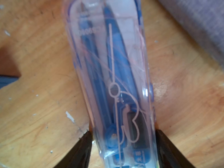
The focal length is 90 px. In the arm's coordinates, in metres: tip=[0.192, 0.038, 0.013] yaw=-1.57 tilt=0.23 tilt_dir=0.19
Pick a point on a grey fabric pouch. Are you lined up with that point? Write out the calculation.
Grey fabric pouch: at (218, 36)
Where the gripper would land: (122, 134)
Error right in the image ≈ 0.054 m
Error up in the image ≈ 0.081 m
Image right, in the arm's axes = (cos(yaw), sin(yaw)) = (cos(-1.57), sin(-1.57)) = (0.001, -1.000)
Image up, in the arm's axes = (-sin(yaw), cos(yaw)) = (1.000, 0.001)
Move = error right × image right + error up × image up = 0.054 × (0.001, -1.000) + 0.081 × (1.000, 0.001) = (0.081, -0.054) m
Goal = tip + move = (0.192, 0.038) + (0.081, -0.054) = (0.273, -0.016) m
Distance to move = √(0.081² + (-0.054)²) = 0.097 m
Lined up (within 0.02 m)? 0.097 ≥ 0.02, so no
